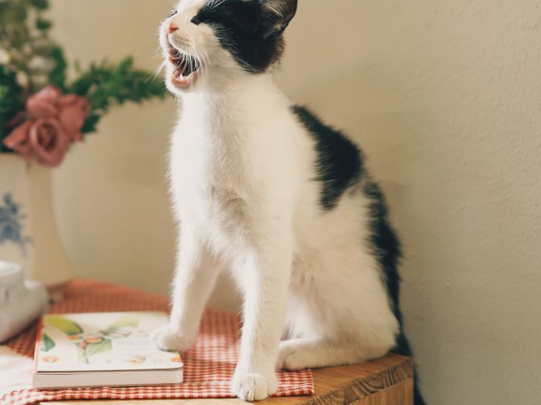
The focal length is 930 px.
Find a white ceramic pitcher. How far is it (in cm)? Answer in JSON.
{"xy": [9, 213], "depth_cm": 96.1}
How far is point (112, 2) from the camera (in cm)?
107.8
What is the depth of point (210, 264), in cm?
79.7
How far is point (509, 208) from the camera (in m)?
0.78
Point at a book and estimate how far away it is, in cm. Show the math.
Position in the image: (103, 351)
Edges: (35, 351), (179, 354)
Apparent size = √((179 − 35)² + (354 − 351)²) = 144 px
True size ≈ 12.0 cm
Distance from the camera = focal length × true size ÷ apparent size = 930 × 12.0 ÷ 144 = 77.5 cm
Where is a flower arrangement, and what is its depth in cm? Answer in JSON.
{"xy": [19, 79], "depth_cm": 99.3}
